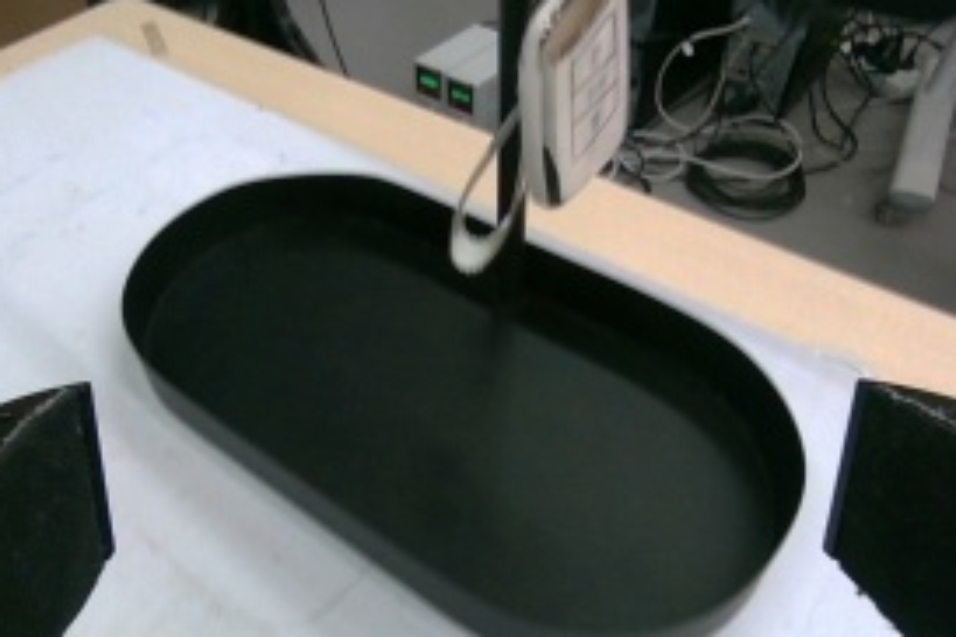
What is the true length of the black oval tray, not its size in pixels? 295 mm end to end.
